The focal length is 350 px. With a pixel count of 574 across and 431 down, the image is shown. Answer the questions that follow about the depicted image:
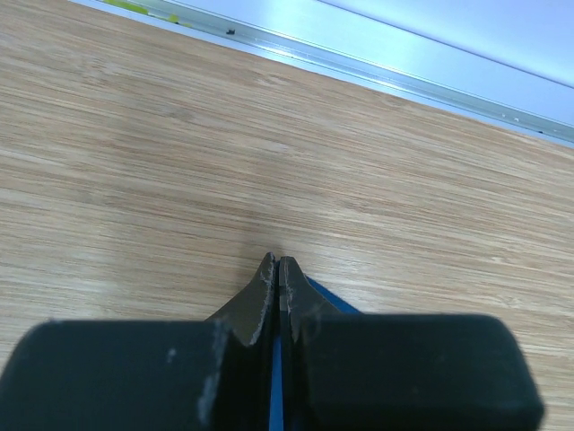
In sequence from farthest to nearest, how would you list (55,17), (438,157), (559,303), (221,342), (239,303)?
(559,303) > (438,157) > (55,17) > (239,303) > (221,342)

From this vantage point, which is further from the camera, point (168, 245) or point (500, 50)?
point (500, 50)

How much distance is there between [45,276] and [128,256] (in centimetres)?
3.2

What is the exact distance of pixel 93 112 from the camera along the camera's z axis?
136 millimetres

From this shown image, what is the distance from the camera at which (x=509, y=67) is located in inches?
7.27

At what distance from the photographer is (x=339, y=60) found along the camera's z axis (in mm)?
166

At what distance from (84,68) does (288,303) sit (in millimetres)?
119

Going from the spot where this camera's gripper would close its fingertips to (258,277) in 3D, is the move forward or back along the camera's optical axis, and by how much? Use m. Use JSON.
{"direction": "back", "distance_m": 0.034}

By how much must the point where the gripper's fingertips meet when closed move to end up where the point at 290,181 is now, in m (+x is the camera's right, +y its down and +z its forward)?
(0.004, -0.034, 0.005)

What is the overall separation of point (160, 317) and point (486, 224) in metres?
0.16

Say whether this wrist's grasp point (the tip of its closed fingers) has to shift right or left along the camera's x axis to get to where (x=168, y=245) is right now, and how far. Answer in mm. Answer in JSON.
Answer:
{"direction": "left", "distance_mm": 46}

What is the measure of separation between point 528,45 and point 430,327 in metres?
0.21

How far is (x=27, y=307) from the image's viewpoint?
0.14 meters

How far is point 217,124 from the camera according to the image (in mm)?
146

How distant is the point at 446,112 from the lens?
166 millimetres

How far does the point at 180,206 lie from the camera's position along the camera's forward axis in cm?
14.5

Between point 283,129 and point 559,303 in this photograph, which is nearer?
point 283,129

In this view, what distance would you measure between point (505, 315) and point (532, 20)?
0.495ft

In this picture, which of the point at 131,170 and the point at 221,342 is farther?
the point at 131,170

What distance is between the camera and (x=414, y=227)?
16.8 centimetres

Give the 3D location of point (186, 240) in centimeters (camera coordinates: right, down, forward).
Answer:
(-4.2, 0.9, 14.7)

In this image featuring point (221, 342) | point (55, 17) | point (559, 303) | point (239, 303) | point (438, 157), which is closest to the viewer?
point (221, 342)

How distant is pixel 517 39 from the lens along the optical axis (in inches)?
7.06

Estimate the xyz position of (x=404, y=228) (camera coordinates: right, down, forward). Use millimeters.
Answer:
(55, 5, 167)

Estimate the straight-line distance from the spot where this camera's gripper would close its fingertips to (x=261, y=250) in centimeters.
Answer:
1.0

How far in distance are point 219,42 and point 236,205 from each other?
71mm

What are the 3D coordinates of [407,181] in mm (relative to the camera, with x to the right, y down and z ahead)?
(56, -17, 165)
